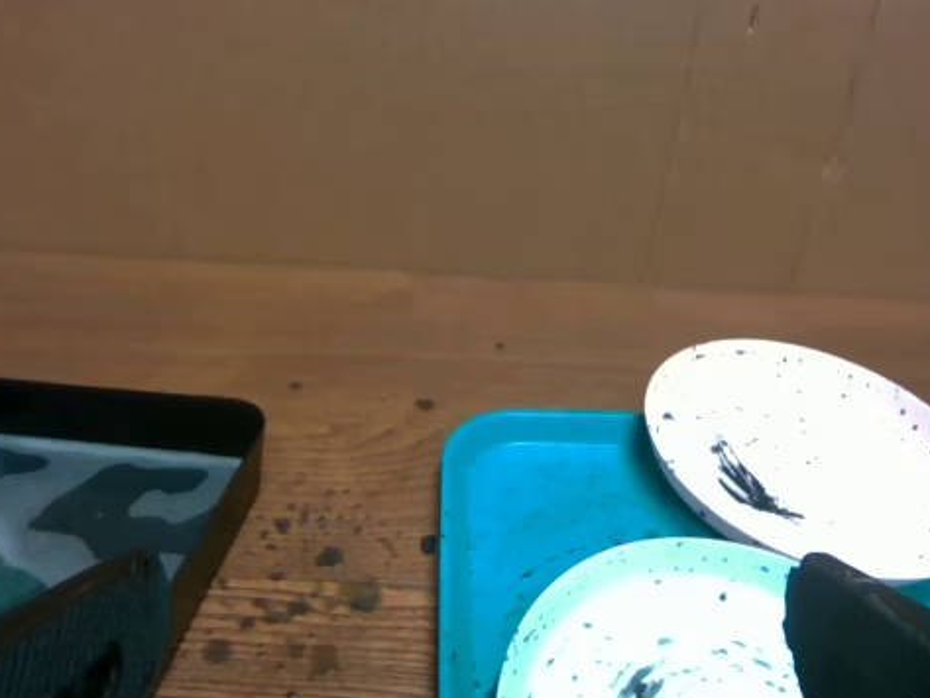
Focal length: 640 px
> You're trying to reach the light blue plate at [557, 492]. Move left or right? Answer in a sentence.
I'm going with right.
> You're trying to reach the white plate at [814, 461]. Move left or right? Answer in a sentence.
I'm going with right.
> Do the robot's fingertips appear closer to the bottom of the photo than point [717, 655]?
No.
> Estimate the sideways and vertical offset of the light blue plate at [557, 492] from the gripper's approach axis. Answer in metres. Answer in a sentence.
It's 0.044 meters right and 0.150 meters down.
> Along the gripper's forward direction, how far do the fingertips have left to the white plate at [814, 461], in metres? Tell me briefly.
0.241 meters along the approach axis.
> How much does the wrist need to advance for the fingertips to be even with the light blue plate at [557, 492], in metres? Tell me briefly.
About 0.212 meters.
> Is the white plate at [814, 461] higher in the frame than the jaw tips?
Yes.
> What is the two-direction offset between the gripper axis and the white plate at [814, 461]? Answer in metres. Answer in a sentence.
Move the gripper 0.201 meters right and 0.150 meters down.
